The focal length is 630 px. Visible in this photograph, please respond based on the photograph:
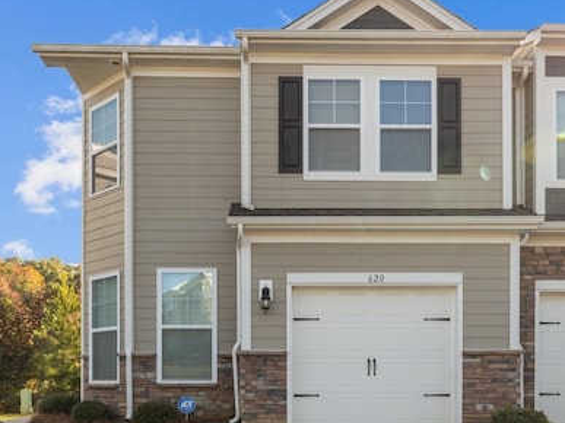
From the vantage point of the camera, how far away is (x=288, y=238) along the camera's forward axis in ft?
30.7

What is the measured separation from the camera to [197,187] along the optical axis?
33.8 ft

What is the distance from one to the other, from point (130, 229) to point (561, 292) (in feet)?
22.9

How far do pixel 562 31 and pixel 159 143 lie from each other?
6739 mm

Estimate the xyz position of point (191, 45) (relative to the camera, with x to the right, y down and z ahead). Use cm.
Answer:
(-144, -264, 1022)

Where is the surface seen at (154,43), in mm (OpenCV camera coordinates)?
(-2045, -2680, 10205)

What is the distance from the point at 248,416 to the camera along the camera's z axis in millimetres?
9142

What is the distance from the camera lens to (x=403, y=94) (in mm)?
9847

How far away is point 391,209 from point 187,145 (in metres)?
3.46

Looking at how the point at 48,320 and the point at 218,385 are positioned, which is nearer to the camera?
the point at 218,385

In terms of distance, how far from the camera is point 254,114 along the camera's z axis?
32.0ft

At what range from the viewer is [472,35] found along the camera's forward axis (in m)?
9.60

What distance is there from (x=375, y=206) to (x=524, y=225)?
218 cm

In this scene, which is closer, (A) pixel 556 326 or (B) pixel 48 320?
(A) pixel 556 326

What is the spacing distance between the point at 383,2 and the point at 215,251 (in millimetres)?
4844

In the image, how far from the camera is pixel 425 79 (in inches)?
388

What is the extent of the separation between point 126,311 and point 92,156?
2.83 metres

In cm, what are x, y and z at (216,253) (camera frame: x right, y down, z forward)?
(-106, 67, 1020)

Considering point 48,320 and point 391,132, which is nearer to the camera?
point 391,132

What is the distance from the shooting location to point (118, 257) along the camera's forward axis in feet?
33.9

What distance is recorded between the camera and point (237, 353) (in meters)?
9.24
